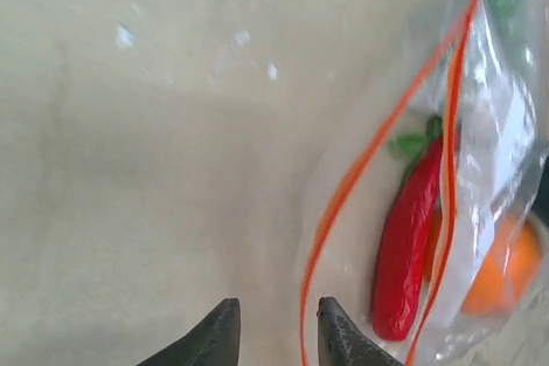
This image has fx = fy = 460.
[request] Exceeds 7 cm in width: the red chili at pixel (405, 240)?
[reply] No.
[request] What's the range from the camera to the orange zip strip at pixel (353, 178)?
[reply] 0.27 m.
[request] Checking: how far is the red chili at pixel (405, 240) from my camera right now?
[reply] 0.28 m.
